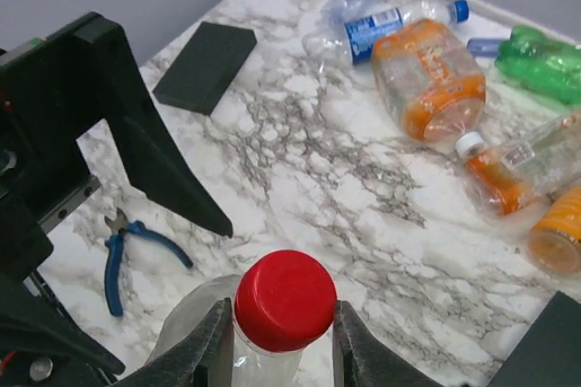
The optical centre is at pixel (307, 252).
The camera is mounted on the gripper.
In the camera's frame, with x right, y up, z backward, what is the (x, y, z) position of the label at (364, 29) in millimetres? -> (80, 306, -603)
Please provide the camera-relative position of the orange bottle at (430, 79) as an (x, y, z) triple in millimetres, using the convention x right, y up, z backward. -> (149, 210, -533)
